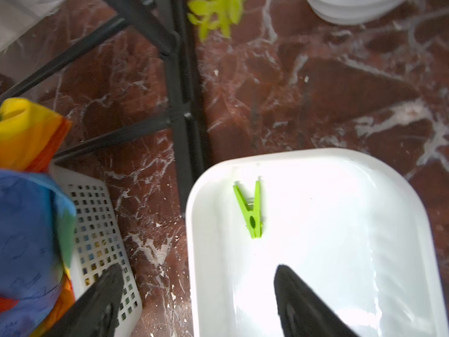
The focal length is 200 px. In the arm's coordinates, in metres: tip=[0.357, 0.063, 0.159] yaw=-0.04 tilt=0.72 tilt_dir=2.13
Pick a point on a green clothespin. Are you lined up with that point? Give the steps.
Green clothespin: at (252, 214)
Spot straight below the gripper: (254, 222)
Gap right in the picture ≈ -0.001 m
Gap up in the picture ≈ 0.008 m
Picture right, in the arm's axes = (cos(yaw), sin(yaw)) = (cos(-0.04), sin(-0.04)) = (0.999, -0.040)
Picture up, in the arm's axes = (-sin(yaw), cos(yaw)) = (0.040, 0.999)
Move = gap right × picture right + gap up × picture up = -0.001 × (0.999, -0.040) + 0.008 × (0.040, 0.999) = (-0.001, 0.008) m
New position = tip + move = (0.357, 0.063) + (-0.001, 0.008) = (0.356, 0.071) m
Distance to move = √((-0.001)² + 0.008²) = 0.008 m
Lined up (within 0.02 m)? 0.008 < 0.02, so yes
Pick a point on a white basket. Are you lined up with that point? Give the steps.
White basket: at (98, 251)
Spot straight below the gripper: (254, 222)
Gap right in the picture ≈ -0.177 m
Gap up in the picture ≈ -0.039 m
Picture right, in the arm's axes = (cos(yaw), sin(yaw)) = (cos(-0.04), sin(-0.04)) = (0.999, -0.040)
Picture up, in the arm's axes = (-sin(yaw), cos(yaw)) = (0.040, 0.999)
Move = gap right × picture right + gap up × picture up = -0.177 × (0.999, -0.040) + (-0.039) × (0.040, 0.999) = (-0.178, -0.032) m
New position = tip + move = (0.357, 0.063) + (-0.178, -0.032) = (0.179, 0.031) m
Distance to move = √((-0.178)² + (-0.032)²) = 0.181 m
Lined up (within 0.02 m)? 0.181 ≥ 0.02, so no
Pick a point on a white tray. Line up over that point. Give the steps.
White tray: at (346, 227)
Spot straight below the gripper: (254, 222)
Gap right in the picture ≈ 0.081 m
Gap up in the picture ≈ 0.001 m
Picture right, in the arm's axes = (cos(yaw), sin(yaw)) = (cos(-0.04), sin(-0.04)) = (0.999, -0.040)
Picture up, in the arm's axes = (-sin(yaw), cos(yaw)) = (0.040, 0.999)
Move = gap right × picture right + gap up × picture up = 0.081 × (0.999, -0.040) + 0.001 × (0.040, 0.999) = (0.081, -0.002) m
New position = tip + move = (0.357, 0.063) + (0.081, -0.002) = (0.438, 0.061) m
Distance to move = √(0.081² + (-0.002)²) = 0.081 m
Lined up before the move (within 0.02 m)? 0.081 ≥ 0.02, so no
